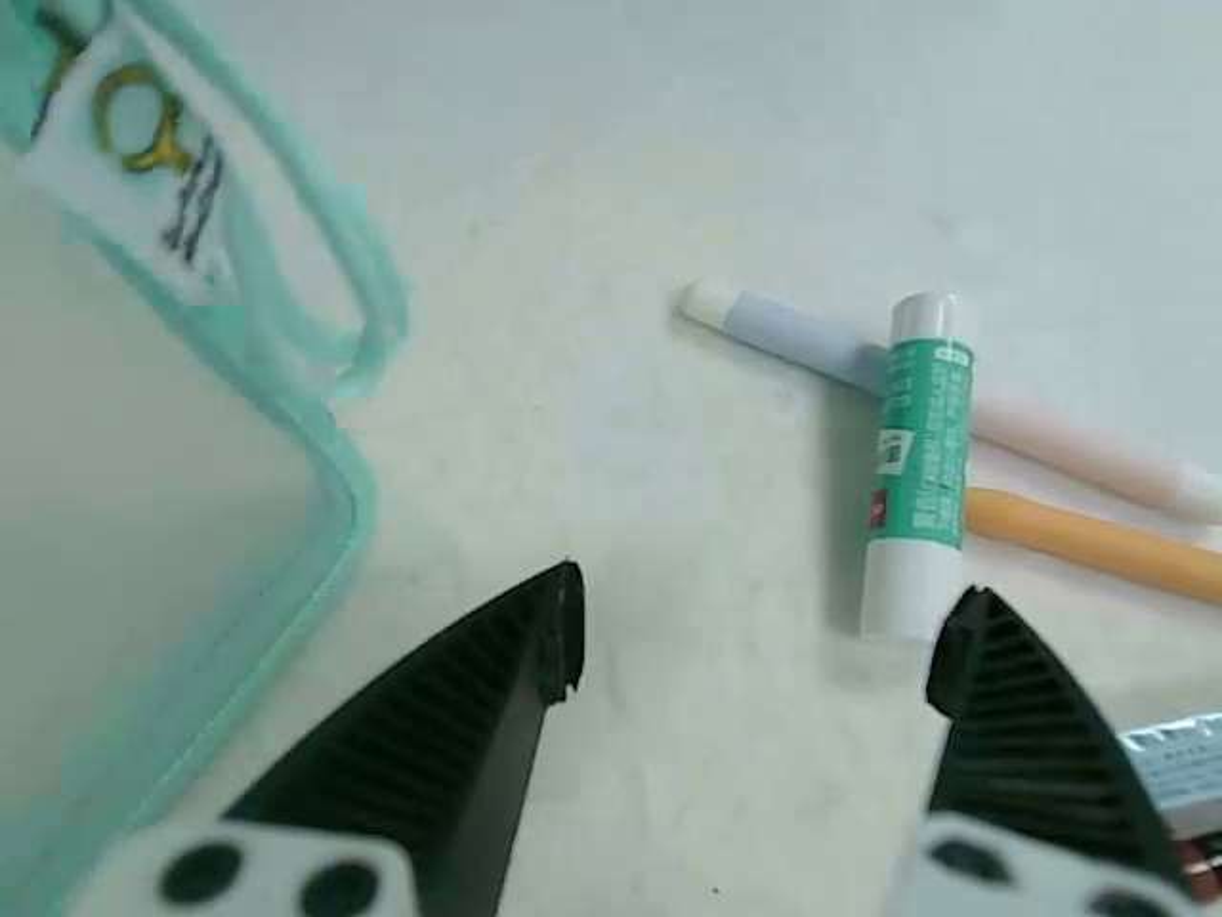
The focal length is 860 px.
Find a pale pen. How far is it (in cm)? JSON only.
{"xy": [823, 344], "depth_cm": 23.2}
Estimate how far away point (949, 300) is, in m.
0.210
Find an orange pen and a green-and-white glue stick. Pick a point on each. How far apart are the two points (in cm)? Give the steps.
Orange pen: at (1091, 545), depth ≈ 20.6 cm
Green-and-white glue stick: at (913, 459), depth ≈ 19.4 cm
Difference in the image plane ≈ 5.0 cm
Depth difference = 20.6 - 19.4 = 1.2 cm
Straight-line distance = sqrt(difference in the image plane^2 + depth difference^2) = sqrt(5.0^2 + 1.2^2) = 5.1 cm
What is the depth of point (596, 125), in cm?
28.8
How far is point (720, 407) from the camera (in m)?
0.234
